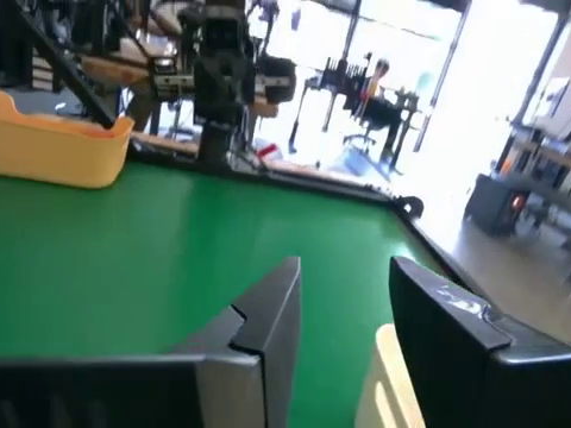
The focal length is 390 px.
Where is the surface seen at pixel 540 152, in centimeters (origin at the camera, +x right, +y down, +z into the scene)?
(238.5, -57.3, 339.6)

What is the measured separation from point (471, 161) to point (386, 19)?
73.12 inches

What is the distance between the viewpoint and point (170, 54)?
1.619 ft

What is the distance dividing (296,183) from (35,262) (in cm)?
45.5

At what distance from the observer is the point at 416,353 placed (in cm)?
8.9

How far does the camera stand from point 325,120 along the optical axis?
444.4 centimetres

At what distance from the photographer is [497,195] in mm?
3411

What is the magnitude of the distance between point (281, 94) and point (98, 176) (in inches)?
10.71

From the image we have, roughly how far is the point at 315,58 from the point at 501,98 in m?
2.246

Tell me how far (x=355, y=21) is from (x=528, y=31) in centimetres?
198.4

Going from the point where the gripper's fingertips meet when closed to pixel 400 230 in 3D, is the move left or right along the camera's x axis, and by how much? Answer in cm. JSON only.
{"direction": "right", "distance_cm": 19.0}

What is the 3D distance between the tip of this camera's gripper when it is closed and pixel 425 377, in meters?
0.032

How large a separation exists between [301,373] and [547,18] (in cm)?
519.9

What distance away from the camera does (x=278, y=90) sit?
1.750 feet

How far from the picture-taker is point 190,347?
6.2cm

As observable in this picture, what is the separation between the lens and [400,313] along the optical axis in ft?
0.328

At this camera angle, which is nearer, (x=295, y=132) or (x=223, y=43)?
(x=223, y=43)

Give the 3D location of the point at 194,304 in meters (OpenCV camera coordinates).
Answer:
(-0.087, 0.088, 0.382)

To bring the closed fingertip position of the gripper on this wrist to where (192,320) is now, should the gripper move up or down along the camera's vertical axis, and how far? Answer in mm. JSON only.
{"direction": "down", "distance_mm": 79}

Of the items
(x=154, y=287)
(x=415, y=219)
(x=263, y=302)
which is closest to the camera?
(x=263, y=302)

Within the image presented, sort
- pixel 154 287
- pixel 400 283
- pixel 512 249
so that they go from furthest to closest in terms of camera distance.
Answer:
pixel 512 249
pixel 154 287
pixel 400 283

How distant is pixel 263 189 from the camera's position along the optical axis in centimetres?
71.3

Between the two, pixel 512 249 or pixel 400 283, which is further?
pixel 512 249

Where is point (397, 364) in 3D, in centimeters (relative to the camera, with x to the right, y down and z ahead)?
(7.7, 10.3, 25.8)

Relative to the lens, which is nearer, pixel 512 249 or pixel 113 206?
pixel 113 206

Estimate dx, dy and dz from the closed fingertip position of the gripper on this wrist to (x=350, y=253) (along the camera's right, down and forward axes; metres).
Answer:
(0.075, 0.040, 0.448)

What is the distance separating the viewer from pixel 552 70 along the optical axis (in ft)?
12.853
